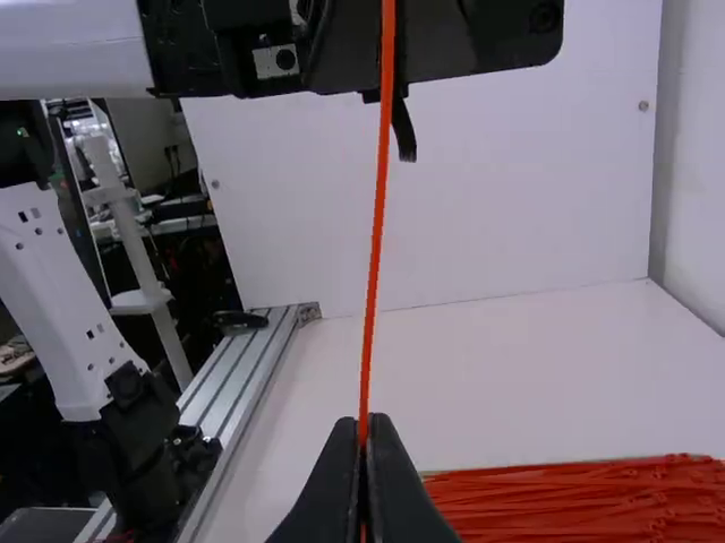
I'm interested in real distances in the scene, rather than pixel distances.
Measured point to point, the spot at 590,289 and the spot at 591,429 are 36.7 centimeters apart.
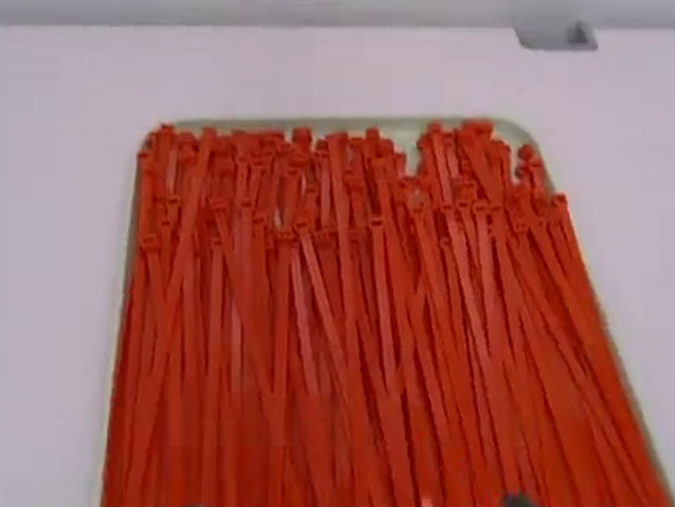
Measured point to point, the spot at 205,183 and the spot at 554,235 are 21.1 centimeters apart.
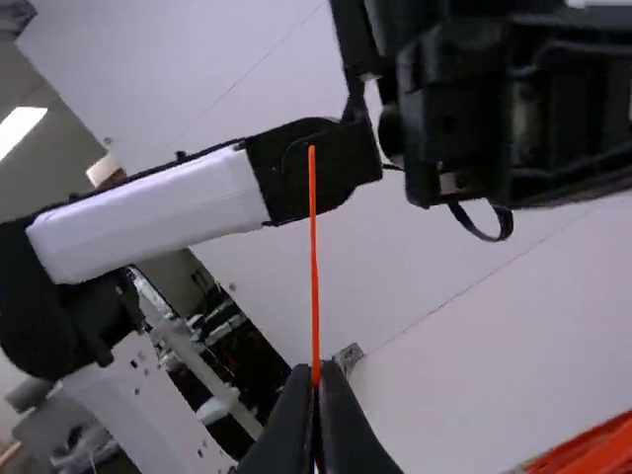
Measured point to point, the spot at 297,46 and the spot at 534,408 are 67.3 centimeters apart.
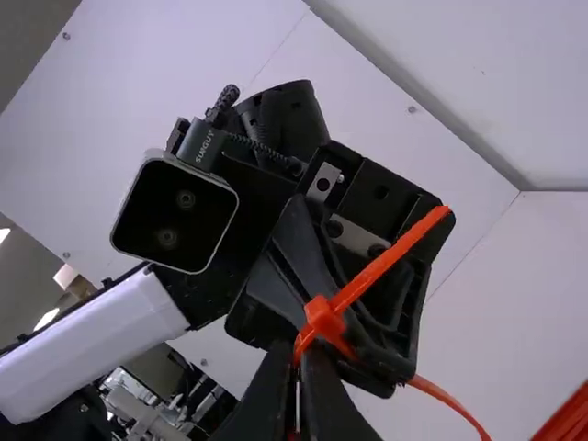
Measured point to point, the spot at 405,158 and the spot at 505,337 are 40.3 centimeters apart.
